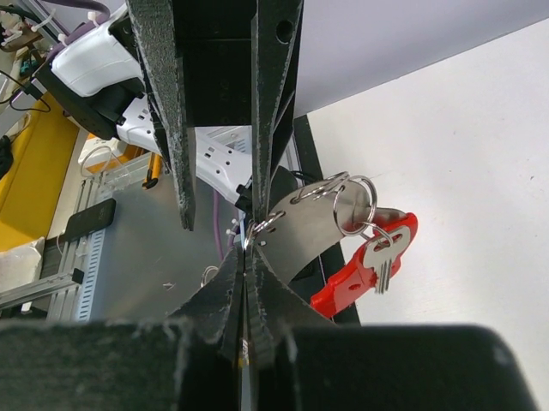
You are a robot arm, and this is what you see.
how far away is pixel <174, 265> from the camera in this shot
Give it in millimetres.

About 682 mm from the camera.

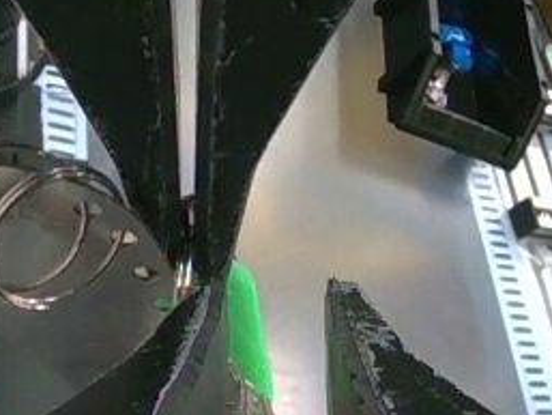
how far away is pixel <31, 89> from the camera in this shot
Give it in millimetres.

About 601 mm from the camera.

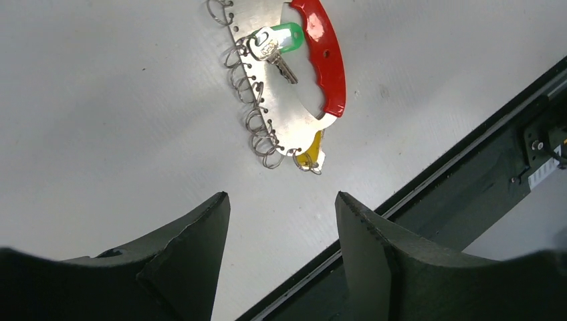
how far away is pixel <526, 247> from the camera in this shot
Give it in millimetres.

About 469 mm from the camera.

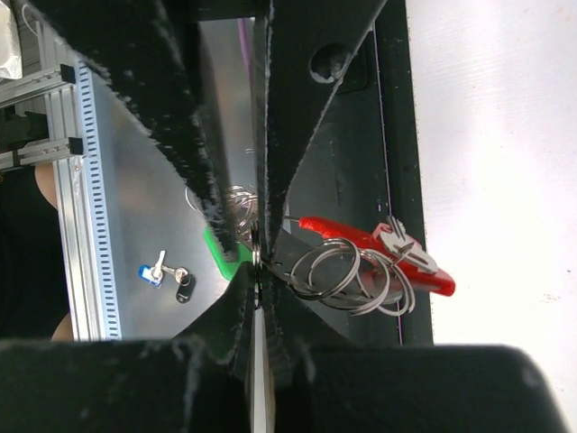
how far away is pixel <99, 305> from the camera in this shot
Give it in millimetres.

About 672 mm from the camera.

